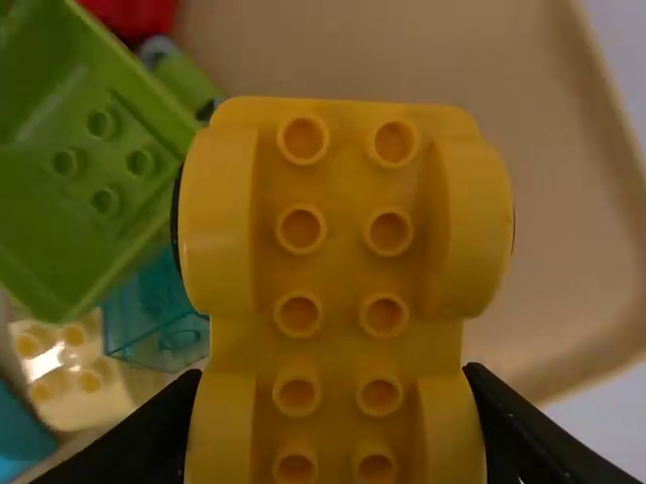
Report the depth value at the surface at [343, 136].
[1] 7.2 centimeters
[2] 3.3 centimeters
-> 1
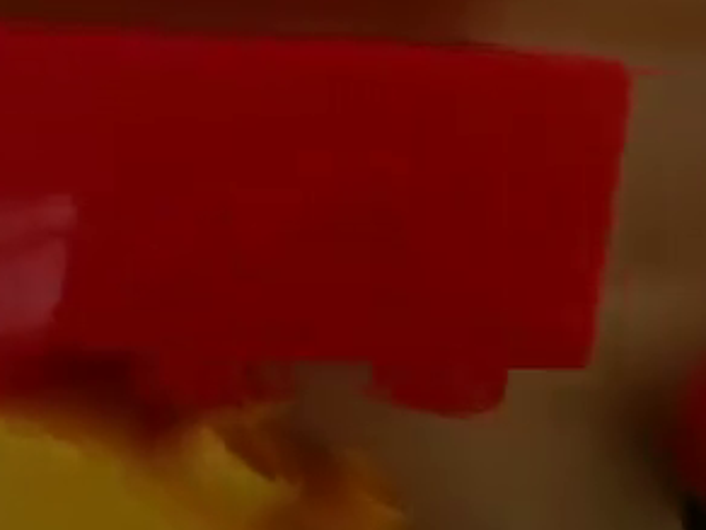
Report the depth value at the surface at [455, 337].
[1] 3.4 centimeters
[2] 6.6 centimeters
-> 2
